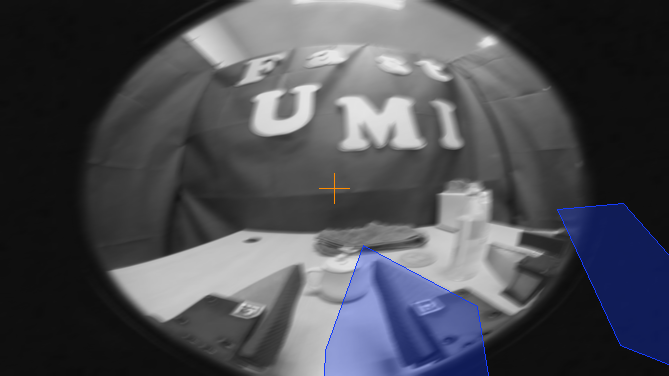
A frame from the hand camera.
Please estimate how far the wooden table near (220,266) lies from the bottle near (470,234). 54.8 cm.
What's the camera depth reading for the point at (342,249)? 45.8 cm.
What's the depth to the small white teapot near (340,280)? 21.6 cm.
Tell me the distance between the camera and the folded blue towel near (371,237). 50.8 cm.
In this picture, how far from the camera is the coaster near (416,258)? 35.5 cm.
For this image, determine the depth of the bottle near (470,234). 20.9 cm.
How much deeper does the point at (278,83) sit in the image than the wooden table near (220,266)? 39.5 cm.
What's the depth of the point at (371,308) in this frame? 19.1 cm.
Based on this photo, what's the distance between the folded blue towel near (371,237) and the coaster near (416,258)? 17.9 cm.
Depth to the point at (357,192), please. 68.4 cm.
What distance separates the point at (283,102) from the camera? 70.3 cm.
